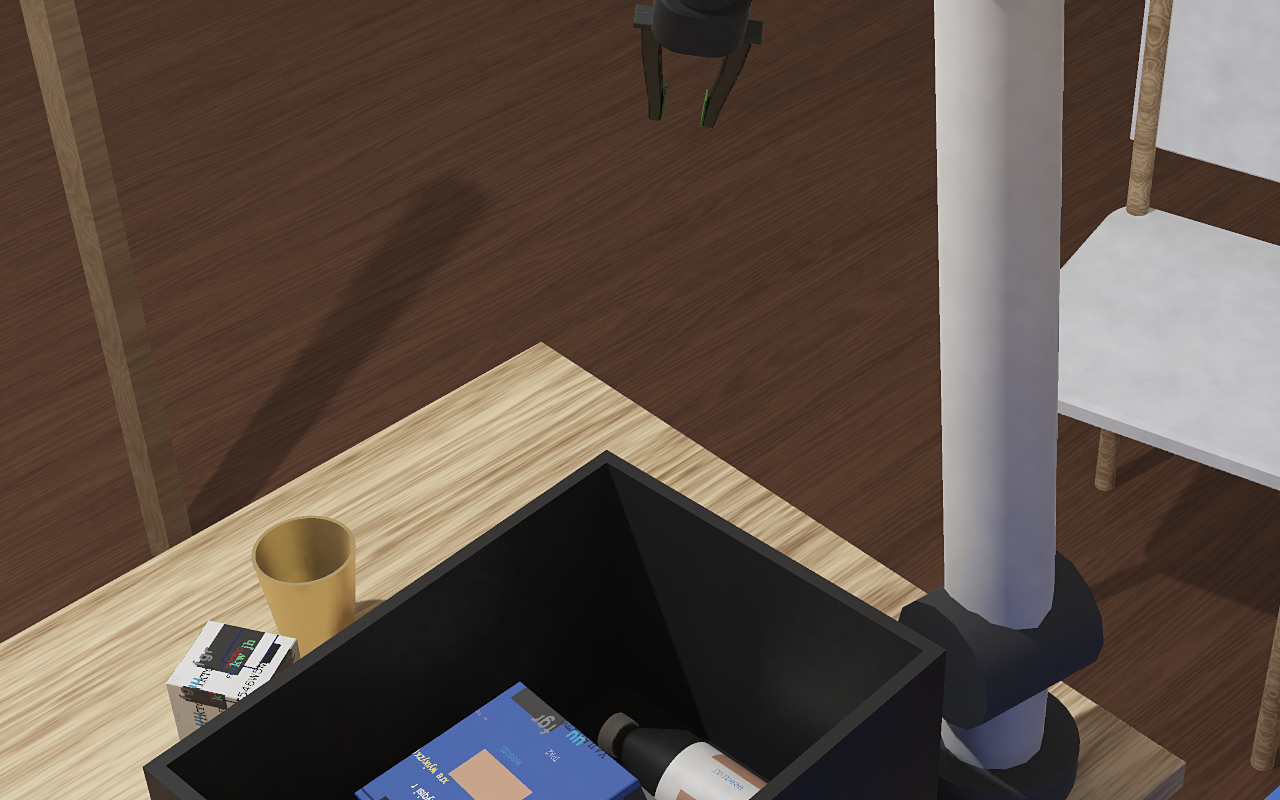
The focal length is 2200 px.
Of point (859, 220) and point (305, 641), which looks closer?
point (305, 641)

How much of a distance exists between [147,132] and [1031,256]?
2.904 metres

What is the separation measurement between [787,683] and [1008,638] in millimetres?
155

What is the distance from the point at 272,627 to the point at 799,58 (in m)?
2.542

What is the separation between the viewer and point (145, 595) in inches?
69.93

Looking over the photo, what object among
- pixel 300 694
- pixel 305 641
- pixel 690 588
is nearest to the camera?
pixel 300 694

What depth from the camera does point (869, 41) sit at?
4117 millimetres

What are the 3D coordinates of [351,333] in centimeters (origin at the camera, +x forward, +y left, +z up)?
(345.6, 45.2, 10.4)

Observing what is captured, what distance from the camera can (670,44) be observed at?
1494 mm

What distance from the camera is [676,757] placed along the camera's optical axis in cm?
153.1

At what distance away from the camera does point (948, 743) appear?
5.122ft

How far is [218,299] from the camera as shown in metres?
3.543

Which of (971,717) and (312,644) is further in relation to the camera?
(312,644)

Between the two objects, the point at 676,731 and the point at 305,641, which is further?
the point at 305,641

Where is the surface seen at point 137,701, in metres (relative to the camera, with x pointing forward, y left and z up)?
(1.683, 0.384, -0.230)

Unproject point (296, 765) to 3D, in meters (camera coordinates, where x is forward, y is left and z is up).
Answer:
(1.426, 0.222, -0.236)

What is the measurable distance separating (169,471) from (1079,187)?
1.630 metres

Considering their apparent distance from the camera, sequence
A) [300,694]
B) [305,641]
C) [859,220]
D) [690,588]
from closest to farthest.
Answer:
[300,694], [690,588], [305,641], [859,220]

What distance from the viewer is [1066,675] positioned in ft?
4.948

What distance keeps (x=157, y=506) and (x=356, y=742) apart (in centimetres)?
155.9

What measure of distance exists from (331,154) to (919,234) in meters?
1.049

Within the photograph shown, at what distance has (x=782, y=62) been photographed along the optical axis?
13.348 feet

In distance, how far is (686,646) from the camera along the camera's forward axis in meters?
1.583
